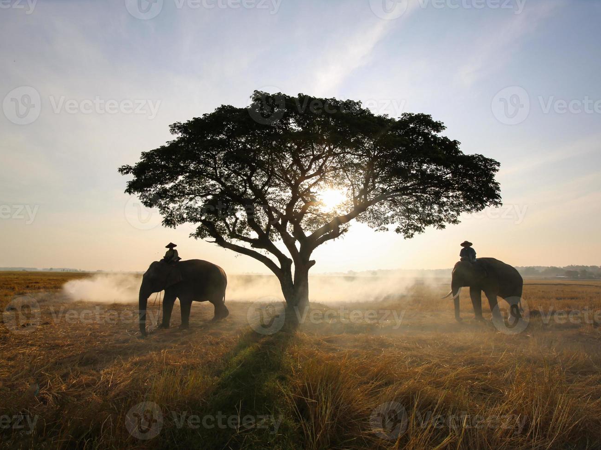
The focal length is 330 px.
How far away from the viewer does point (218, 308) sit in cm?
1458

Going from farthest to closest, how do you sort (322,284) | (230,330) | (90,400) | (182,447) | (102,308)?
(322,284) → (102,308) → (230,330) → (90,400) → (182,447)

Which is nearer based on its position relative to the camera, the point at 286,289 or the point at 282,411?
the point at 282,411

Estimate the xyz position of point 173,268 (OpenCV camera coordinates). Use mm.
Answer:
(-4920, 1687, 12784)

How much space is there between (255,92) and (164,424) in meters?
13.3

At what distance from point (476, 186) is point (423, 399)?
43.7ft

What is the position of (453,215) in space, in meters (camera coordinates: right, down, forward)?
(8.01, -0.53, 17.50)

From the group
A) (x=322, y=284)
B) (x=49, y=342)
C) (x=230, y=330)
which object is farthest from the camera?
(x=322, y=284)

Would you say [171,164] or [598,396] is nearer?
[598,396]

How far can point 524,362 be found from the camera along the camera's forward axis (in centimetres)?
697

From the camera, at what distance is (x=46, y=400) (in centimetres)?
517

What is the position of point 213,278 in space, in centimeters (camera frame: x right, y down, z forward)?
(-375, 232, 1429)

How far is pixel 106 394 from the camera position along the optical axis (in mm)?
5306

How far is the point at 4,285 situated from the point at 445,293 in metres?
47.9

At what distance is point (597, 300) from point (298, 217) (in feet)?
75.0

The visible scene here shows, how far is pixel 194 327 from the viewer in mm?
12916

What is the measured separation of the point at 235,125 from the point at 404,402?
1290cm

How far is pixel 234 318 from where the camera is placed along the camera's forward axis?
50.2 ft

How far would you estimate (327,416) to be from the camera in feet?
14.3

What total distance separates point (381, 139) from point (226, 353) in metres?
10.6

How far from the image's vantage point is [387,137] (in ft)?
46.1

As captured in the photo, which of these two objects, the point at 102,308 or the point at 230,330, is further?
the point at 102,308

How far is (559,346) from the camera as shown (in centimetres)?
928
